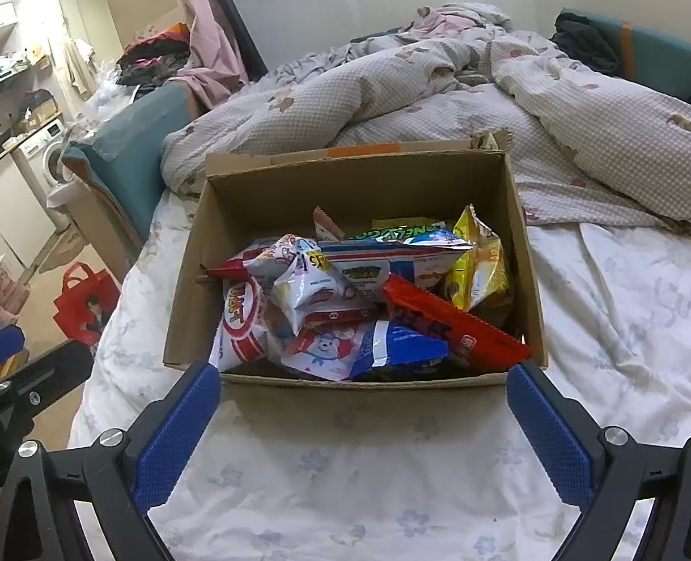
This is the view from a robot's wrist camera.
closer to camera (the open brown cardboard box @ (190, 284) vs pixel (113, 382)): open brown cardboard box @ (190, 284)
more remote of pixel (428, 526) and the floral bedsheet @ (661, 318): floral bedsheet @ (661, 318)
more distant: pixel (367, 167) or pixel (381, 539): pixel (367, 167)
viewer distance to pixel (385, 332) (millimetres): 238
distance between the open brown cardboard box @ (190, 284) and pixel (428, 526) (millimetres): 274
